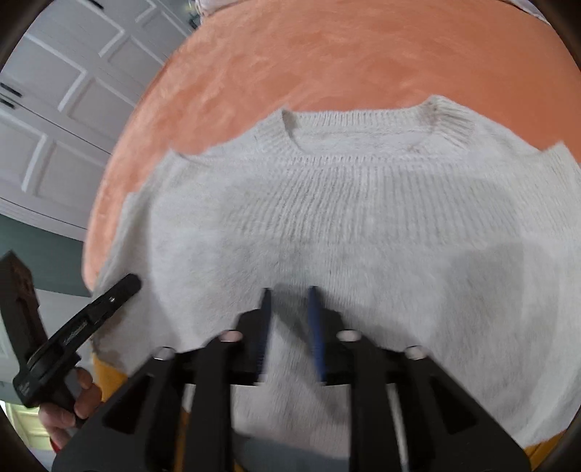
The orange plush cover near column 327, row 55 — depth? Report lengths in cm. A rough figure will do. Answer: 19 cm
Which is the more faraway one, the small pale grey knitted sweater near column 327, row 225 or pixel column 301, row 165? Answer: pixel column 301, row 165
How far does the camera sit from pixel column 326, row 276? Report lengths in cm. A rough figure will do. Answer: 12 cm
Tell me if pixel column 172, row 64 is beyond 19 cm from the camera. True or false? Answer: true
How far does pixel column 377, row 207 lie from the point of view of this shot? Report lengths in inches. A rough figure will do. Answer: 5 in
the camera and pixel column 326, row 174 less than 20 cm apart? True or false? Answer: true
